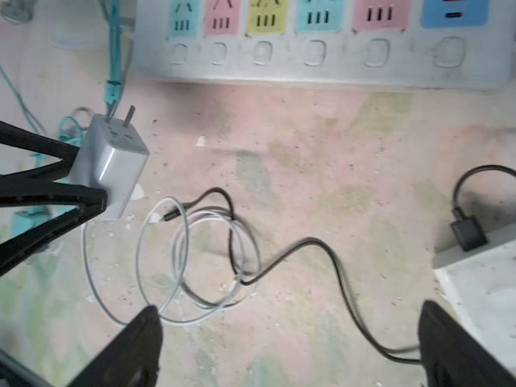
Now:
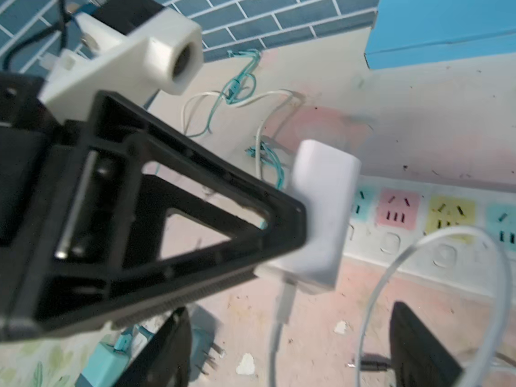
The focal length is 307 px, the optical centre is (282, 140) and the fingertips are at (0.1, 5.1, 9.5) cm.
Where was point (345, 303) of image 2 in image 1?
[202, 120]
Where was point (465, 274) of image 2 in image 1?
[279, 66]
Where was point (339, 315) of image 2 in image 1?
[199, 132]
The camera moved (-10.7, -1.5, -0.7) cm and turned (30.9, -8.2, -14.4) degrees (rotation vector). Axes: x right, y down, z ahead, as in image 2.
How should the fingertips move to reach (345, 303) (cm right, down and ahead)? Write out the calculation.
Same point in image 1: (202, 120)
Lens distortion: small
Without the rotation = (202, 120) rotated by (-30.9, 8.2, 14.4) degrees = (228, 278)
Shift in x = 228 - 345 = -117 px
Pixels from centre = 228 - 282 = -54 px
Depth = (focal length · move right - pixels from centre · move ahead) / shift = (307 · (-10.7) - (-54) · (-0.7)) / (-117) = (-3284.9 - 37.8) / (-117) = -3322.7 / (-117) = 28.4 cm
Right of the camera ≈ 5.8 cm
Down from the camera ≈ 14.0 cm
From the fingertips = (right, down, depth) - fingertips = (5.8, 14.0, 28.4) - (0.1, 5.1, 9.5) = (5.7, 8.9, 18.9) cm
Between the fingers? no
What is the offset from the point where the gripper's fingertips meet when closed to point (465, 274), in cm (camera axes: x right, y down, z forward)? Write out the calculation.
Same point in image 1: (279, 66)
Lens distortion: small
Without the rotation = (279, 66) rotated by (-30.9, 8.2, 14.4) degrees = (322, 242)
Shift in x = 322 - 465 = -143 px
Pixels from centre = 322 - 282 = 40 px
Depth = (focal length · move right - pixels from centre · move ahead) / shift = (307 · (-10.7) - 40 · (-0.7)) / (-143) = (-3284.9 - (-28)) / (-143) = -3256.9 / (-143) = 22.8 cm
Right of the camera ≈ 13.6 cm
Down from the camera ≈ 9.2 cm
From the fingertips = (right, down, depth) - fingertips = (13.6, 9.2, 22.8) - (0.1, 5.1, 9.5) = (13.5, 4.1, 13.3) cm
Between the fingers? no
